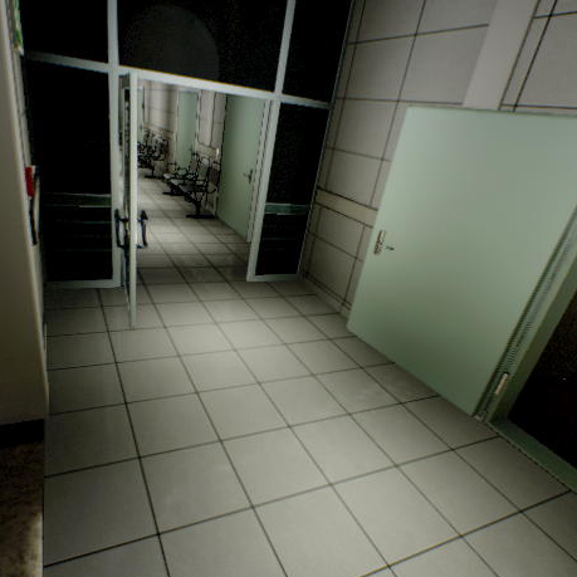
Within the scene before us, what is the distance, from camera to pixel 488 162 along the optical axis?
9.74 feet

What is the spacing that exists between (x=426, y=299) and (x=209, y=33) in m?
3.03

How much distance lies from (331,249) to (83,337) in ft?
9.24

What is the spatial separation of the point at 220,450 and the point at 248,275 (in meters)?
2.87

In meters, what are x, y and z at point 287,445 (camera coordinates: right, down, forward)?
(-0.02, 1.01, 2.51)

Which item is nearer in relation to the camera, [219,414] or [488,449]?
[219,414]

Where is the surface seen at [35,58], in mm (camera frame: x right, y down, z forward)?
(-2027, -1826, 3171)

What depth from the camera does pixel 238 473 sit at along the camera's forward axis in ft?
7.28

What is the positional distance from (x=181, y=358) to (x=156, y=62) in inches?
104

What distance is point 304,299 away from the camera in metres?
4.78

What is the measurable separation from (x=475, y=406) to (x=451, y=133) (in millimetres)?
2010

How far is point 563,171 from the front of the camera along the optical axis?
262cm

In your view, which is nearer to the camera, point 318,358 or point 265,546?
point 265,546

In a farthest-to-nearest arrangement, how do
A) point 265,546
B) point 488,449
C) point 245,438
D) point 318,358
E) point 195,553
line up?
point 318,358 > point 488,449 > point 245,438 > point 265,546 > point 195,553

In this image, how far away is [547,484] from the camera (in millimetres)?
2663

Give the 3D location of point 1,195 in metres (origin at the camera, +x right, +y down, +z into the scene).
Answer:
(-1.33, -0.43, 1.77)

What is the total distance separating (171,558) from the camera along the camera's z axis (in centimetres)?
169

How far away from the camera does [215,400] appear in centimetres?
278

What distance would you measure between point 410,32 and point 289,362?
9.76 feet

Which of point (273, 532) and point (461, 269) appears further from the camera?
point (461, 269)

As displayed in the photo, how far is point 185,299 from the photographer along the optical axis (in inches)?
166

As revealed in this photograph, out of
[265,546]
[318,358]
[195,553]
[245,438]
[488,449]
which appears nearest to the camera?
[195,553]

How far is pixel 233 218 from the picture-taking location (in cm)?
714
